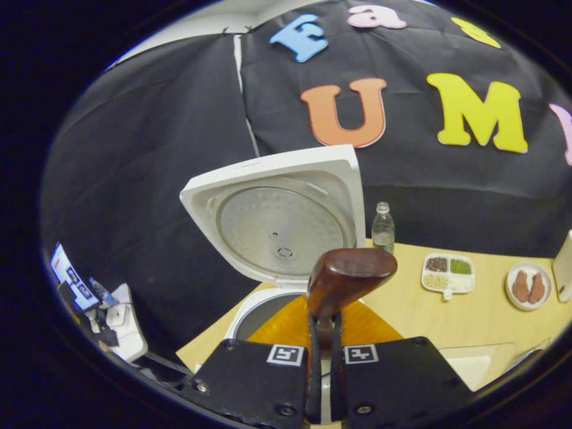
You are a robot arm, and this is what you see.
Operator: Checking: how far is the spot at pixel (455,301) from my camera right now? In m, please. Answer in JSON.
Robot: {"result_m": 0.282}
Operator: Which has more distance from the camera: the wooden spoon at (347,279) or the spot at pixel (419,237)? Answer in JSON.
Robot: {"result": "spot at pixel (419,237)"}
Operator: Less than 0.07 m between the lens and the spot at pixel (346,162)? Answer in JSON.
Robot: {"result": false}
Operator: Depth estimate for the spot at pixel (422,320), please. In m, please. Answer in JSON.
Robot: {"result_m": 0.288}
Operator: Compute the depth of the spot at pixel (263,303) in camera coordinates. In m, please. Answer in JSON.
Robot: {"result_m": 0.309}
